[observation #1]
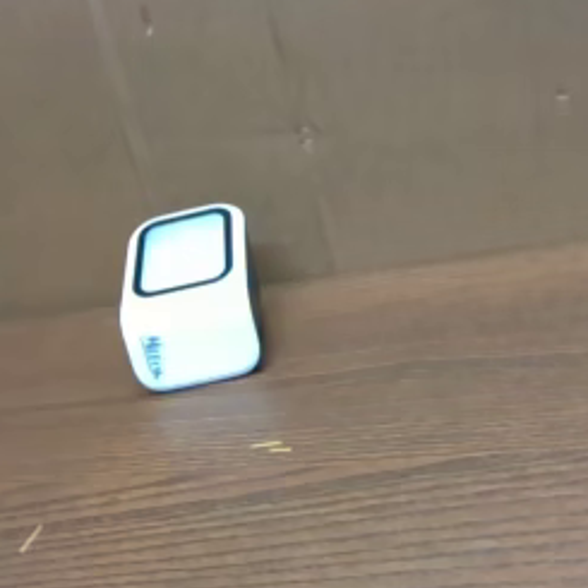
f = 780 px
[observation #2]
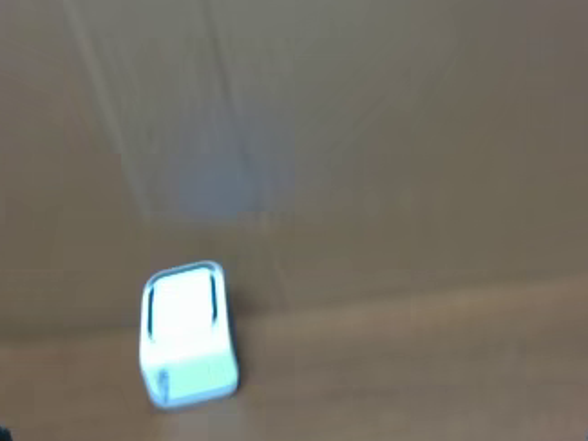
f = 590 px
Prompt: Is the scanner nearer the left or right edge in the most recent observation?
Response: left

